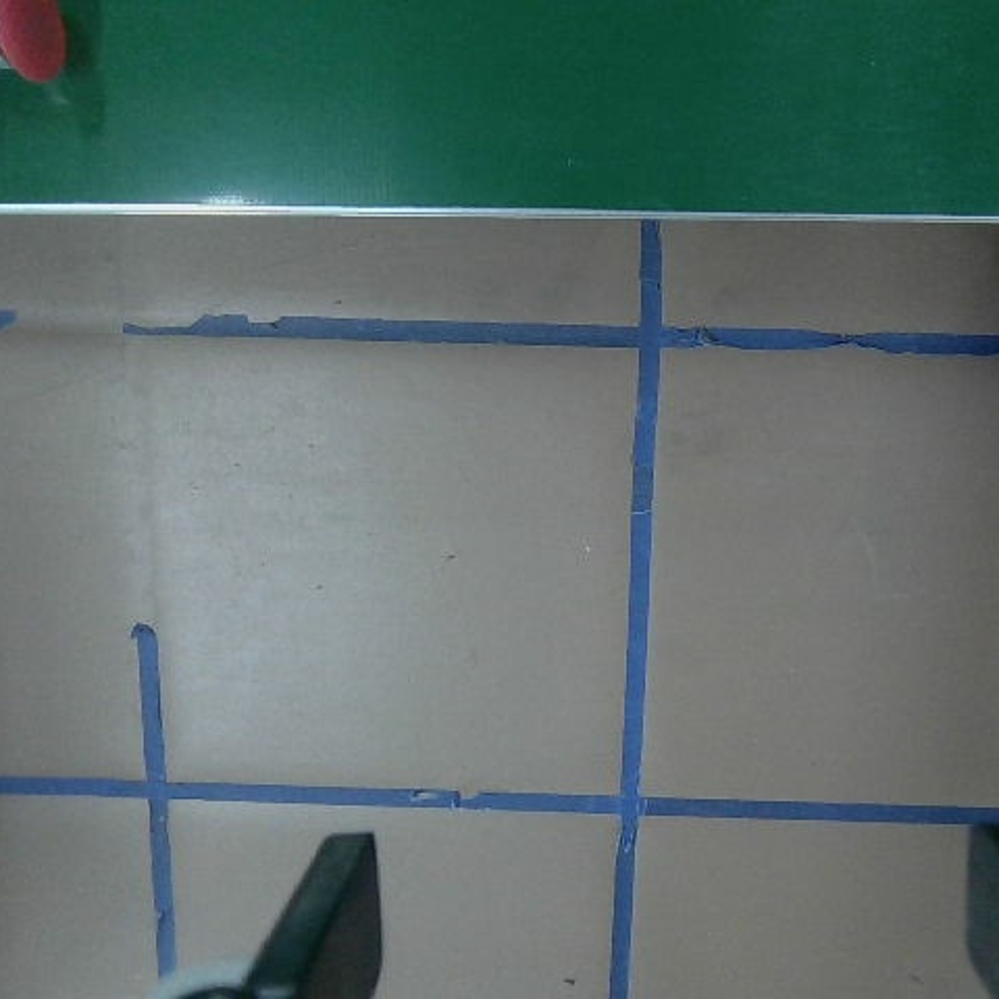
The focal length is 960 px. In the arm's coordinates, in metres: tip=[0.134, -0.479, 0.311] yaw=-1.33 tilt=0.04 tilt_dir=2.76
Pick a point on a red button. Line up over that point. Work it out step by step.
Red button: at (23, 36)
Where the gripper would land: (636, 537)
Gap right in the image ≈ -0.223 m
Gap up in the image ≈ 0.207 m
Image right, in the arm's axes = (cos(yaw), sin(yaw)) = (cos(-1.33), sin(-1.33)) = (0.238, -0.971)
Image up, in the arm's axes = (-sin(yaw), cos(yaw)) = (0.971, 0.238)
Move = gap right * image right + gap up * image up = -0.223 * (0.238, -0.971) + 0.207 * (0.971, 0.238) = (0.148, 0.266) m
Target = tip + move = (0.134, -0.479) + (0.148, 0.266) = (0.282, -0.213) m
Length of the move = sqrt(0.148^2 + 0.266^2) = 0.304 m
Lined up before the move (within 0.02 m)? 0.304 >= 0.02, so no
